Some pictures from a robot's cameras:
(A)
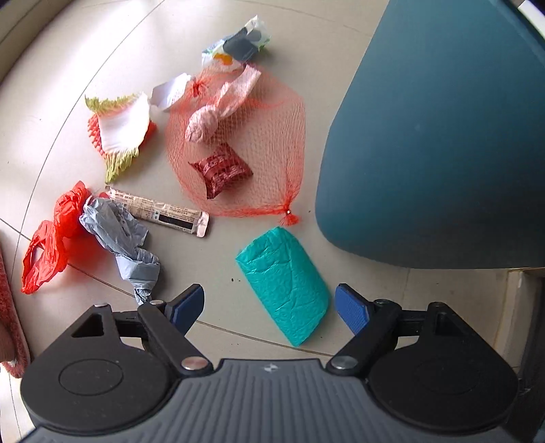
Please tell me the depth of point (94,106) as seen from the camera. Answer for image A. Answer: About 10.3 inches
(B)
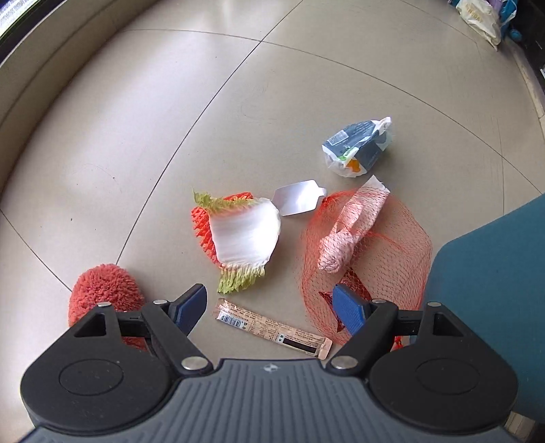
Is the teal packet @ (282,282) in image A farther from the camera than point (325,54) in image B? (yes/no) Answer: No
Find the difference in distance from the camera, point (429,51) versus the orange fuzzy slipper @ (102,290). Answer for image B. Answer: About 7.9 inches
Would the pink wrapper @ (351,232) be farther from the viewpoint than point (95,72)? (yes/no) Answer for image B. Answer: No
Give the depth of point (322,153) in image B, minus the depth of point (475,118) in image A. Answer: 12.0 inches
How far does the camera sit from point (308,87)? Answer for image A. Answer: About 13.8 inches
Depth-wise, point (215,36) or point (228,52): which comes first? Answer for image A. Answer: Point (228,52)
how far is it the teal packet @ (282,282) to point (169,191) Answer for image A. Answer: About 7.0 inches
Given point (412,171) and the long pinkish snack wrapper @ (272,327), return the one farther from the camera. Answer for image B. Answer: Point (412,171)
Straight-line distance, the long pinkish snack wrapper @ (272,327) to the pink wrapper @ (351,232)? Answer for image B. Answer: About 6.2 inches
